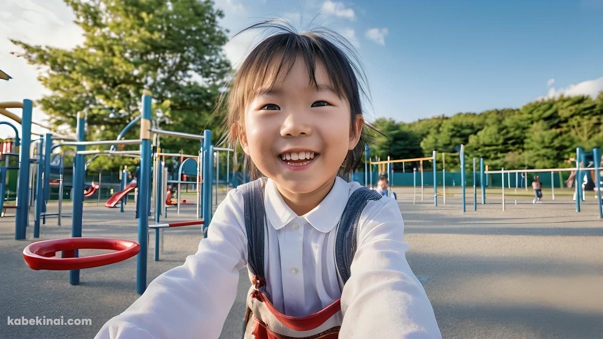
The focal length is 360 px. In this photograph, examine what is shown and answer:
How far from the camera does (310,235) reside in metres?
0.73

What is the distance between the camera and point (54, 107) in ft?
33.0

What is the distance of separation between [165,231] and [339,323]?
3529 millimetres

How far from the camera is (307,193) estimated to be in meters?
0.76

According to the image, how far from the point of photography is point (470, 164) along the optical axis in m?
23.6

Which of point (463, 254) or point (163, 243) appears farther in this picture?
point (163, 243)

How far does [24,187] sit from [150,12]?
9647 mm

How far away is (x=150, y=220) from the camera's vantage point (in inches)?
183

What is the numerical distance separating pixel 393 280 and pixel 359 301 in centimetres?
6

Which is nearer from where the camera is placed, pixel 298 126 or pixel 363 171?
pixel 298 126

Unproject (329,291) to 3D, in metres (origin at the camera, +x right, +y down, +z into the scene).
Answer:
(0.05, 0.24, 0.70)

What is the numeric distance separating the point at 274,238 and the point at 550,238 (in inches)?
139

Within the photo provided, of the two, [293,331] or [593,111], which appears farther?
[593,111]

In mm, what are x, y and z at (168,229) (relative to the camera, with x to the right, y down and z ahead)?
(-1464, 658, 4020)

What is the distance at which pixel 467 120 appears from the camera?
25.3 metres

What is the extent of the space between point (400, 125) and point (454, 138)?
4232 mm

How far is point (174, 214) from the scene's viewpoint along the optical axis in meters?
5.48

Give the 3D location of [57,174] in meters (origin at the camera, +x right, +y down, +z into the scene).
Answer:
(-4.52, 0.09, 6.75)

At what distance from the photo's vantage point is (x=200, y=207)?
544cm

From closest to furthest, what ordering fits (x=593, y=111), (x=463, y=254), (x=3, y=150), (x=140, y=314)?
(x=140, y=314) < (x=463, y=254) < (x=3, y=150) < (x=593, y=111)

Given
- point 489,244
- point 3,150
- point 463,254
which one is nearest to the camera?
point 463,254

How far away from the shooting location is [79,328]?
1268 millimetres

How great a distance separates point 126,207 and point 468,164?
71.2 ft
